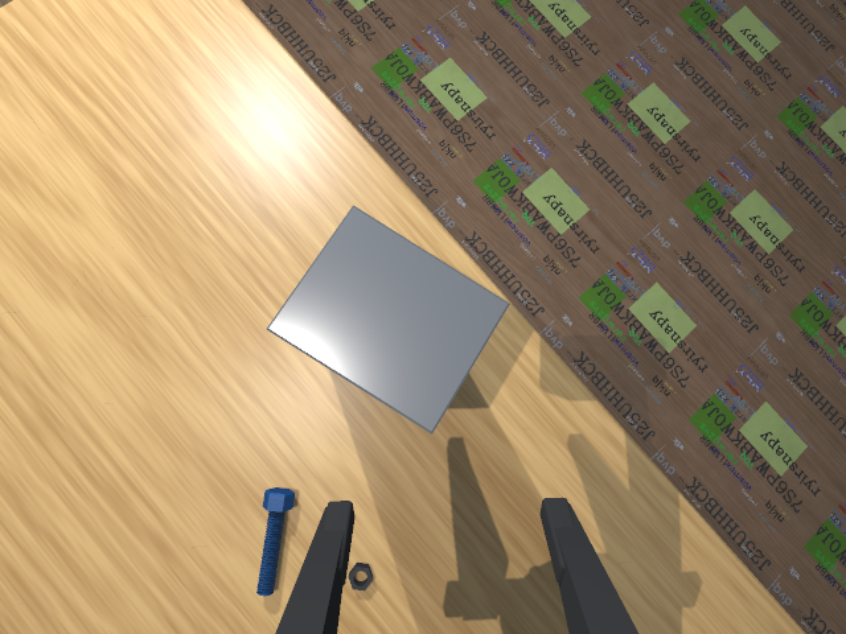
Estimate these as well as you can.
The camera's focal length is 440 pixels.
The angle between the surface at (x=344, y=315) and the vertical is 90°.
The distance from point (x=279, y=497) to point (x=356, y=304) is 167mm.
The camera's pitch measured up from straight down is 10°.
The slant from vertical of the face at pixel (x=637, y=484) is 90°.
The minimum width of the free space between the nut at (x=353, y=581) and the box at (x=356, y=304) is 97mm.
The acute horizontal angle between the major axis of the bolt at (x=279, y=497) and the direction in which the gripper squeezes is 83°.
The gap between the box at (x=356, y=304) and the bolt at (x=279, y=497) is 78mm.
